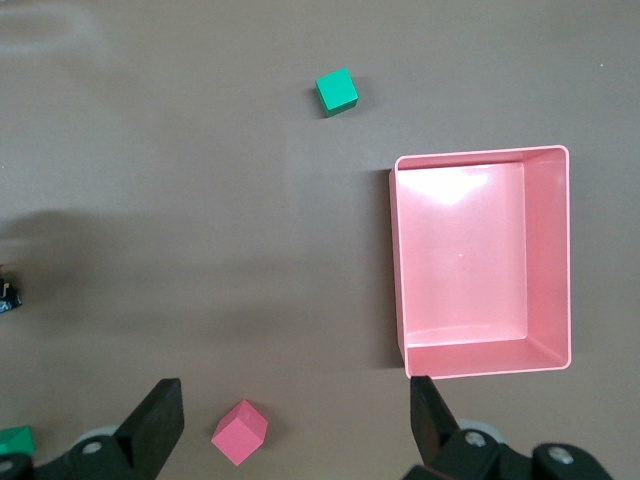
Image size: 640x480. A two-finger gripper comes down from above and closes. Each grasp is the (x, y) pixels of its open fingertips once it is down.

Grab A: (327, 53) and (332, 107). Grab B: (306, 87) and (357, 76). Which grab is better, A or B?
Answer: B

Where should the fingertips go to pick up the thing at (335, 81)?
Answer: [[315, 103], [357, 86]]

